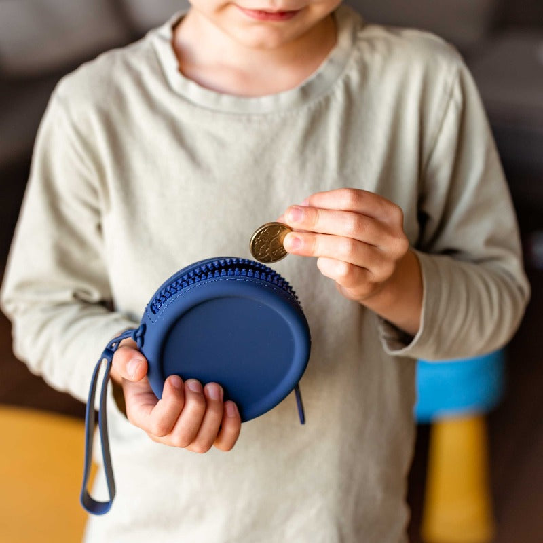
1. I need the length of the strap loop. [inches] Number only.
4.2
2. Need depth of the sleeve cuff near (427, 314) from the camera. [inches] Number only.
28.2
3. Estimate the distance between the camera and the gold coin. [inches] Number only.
24.9
